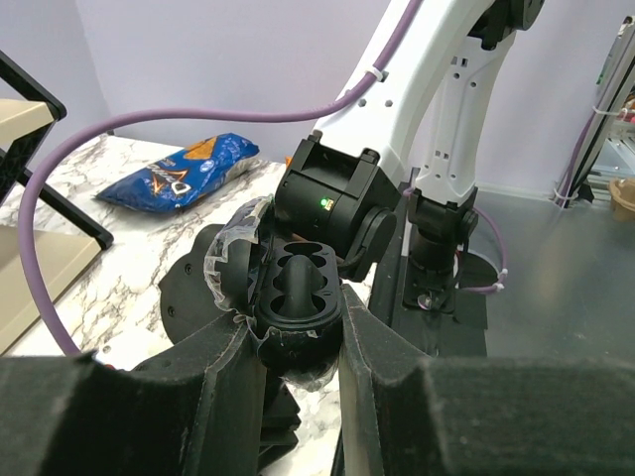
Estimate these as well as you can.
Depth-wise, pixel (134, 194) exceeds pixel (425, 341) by 0.155 m.
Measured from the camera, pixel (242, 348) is 0.090 m away.
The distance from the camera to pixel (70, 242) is 0.558 m.
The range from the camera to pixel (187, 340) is 0.090 m.
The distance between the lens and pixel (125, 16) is 0.790 m.
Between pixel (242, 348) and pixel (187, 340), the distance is 0.013 m.
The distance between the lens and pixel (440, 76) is 0.285 m.
